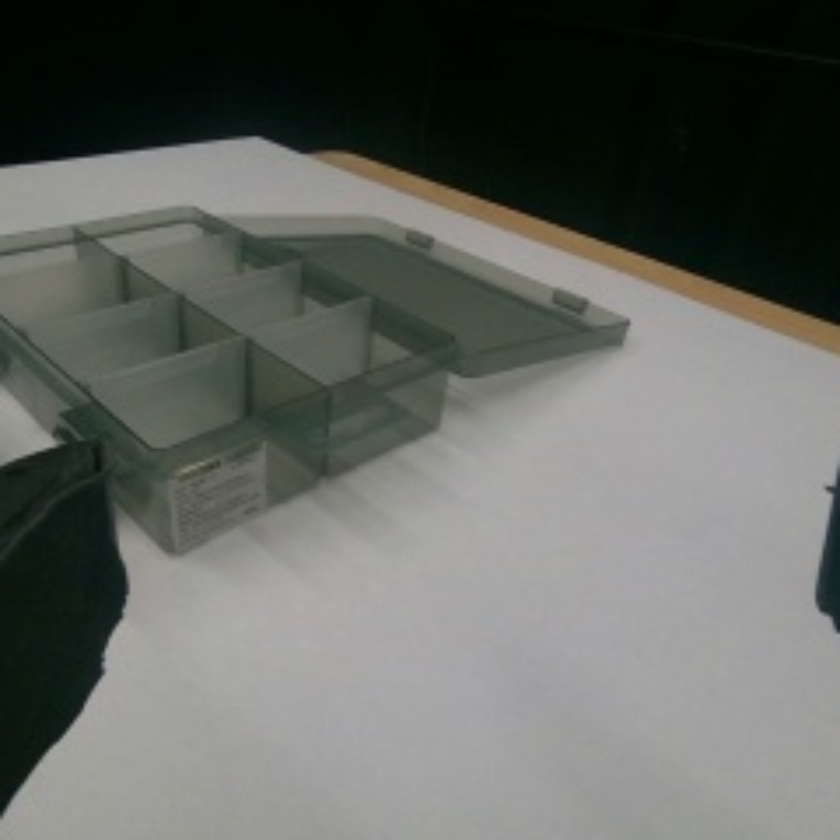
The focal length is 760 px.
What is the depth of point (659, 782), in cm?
19.0
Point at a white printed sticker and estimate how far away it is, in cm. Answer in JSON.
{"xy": [215, 488], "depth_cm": 23.8}
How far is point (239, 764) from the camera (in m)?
0.184
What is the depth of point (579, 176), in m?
1.474
